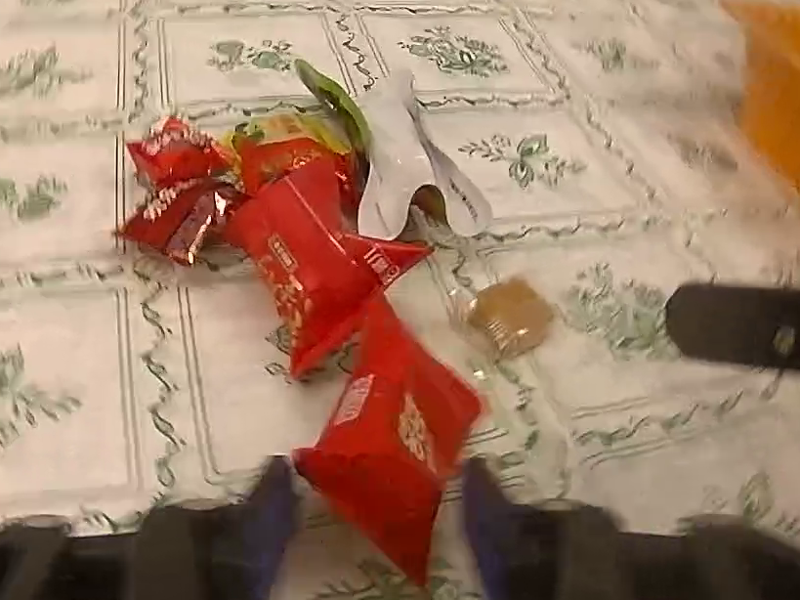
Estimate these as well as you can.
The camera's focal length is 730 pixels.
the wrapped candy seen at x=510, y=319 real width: 0.025 m
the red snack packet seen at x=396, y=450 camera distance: 0.148 m
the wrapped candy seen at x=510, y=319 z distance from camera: 0.221 m
